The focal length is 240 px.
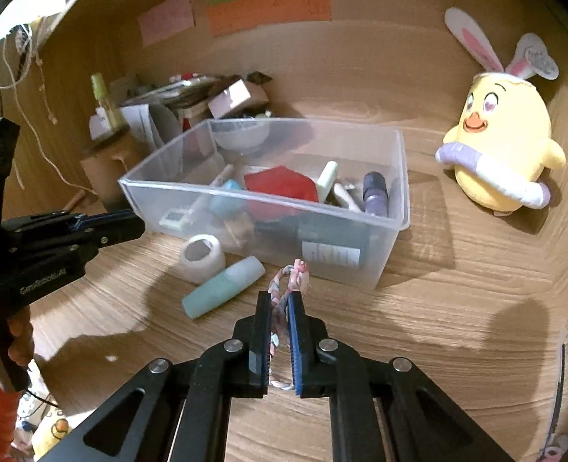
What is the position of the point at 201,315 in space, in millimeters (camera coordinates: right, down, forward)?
(-65, 66, 169)

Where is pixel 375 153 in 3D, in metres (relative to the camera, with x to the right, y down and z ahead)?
(0.105, -0.089, 0.248)

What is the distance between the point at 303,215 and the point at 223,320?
0.10 metres

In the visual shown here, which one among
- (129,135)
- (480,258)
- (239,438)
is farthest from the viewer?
(129,135)

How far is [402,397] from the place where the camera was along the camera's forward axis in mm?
50

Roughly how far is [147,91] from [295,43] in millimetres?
325

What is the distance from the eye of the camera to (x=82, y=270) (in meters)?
0.10

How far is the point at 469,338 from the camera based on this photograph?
12.6cm

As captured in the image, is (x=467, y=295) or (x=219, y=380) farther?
(x=467, y=295)

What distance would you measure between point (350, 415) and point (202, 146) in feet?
1.09

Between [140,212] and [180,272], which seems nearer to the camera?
[180,272]

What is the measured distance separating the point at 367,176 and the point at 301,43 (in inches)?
9.49

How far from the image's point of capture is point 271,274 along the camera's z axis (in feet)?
0.64

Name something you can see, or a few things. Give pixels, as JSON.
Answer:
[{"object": "braided pink-and-white bracelet", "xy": [290, 279]}]

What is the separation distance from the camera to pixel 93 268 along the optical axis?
0.22m

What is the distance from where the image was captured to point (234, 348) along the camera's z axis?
0.247 ft

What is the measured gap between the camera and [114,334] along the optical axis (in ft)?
0.52

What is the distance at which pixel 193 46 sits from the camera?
320 mm
